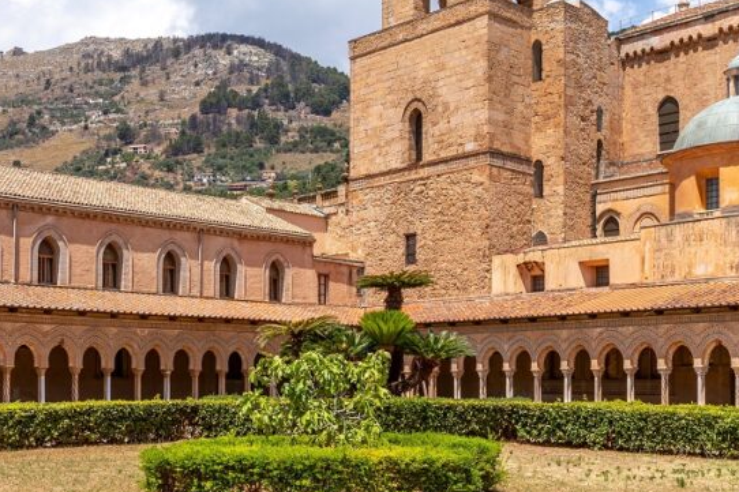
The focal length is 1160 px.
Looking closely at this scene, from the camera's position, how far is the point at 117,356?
37.5 meters

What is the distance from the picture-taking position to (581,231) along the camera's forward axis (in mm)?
41256

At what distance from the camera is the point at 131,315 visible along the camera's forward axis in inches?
1272

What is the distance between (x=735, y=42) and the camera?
41.0 m

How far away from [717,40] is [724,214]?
11305 mm

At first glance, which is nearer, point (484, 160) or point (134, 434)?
point (134, 434)

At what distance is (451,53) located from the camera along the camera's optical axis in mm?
41037

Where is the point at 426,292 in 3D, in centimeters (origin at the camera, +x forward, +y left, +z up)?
(4080, -196, -162)

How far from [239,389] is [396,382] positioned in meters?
9.29

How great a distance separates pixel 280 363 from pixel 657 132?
1182 inches

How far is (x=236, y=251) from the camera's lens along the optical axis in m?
39.5

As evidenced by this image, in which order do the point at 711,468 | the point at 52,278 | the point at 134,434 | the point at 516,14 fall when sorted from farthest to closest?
1. the point at 516,14
2. the point at 52,278
3. the point at 134,434
4. the point at 711,468

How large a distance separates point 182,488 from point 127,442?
1094cm

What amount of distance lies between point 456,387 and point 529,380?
13.5ft

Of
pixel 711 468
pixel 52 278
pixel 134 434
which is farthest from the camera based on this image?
pixel 52 278

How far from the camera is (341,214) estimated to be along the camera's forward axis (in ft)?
147

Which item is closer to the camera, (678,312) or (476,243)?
(678,312)

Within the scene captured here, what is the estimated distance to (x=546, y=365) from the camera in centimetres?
3700

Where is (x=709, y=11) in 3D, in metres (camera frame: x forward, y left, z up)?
(41.79, -12.04, 8.33)

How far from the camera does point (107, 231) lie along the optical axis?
118 ft

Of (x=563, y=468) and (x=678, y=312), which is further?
(x=678, y=312)

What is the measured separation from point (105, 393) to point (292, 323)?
7657 mm

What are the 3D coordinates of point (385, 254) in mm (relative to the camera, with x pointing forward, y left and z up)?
(42819, -560, -297)
